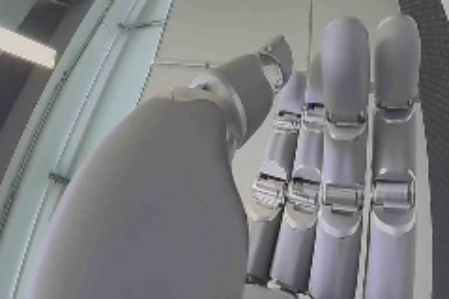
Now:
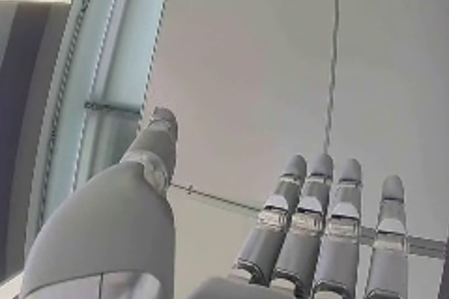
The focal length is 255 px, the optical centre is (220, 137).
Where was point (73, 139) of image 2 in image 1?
[33, 207]
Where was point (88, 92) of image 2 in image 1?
[55, 163]
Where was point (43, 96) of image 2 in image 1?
[10, 154]
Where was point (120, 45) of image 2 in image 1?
[93, 125]
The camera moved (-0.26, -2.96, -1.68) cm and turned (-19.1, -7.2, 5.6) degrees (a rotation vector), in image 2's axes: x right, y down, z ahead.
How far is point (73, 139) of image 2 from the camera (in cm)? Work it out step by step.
Same point in image 1: (33, 207)
Lens distortion: too large to triangulate
Depth: about 156.1 cm
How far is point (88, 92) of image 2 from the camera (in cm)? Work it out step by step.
Same point in image 1: (55, 163)
Lens distortion: too large to triangulate
Depth: about 167.3 cm
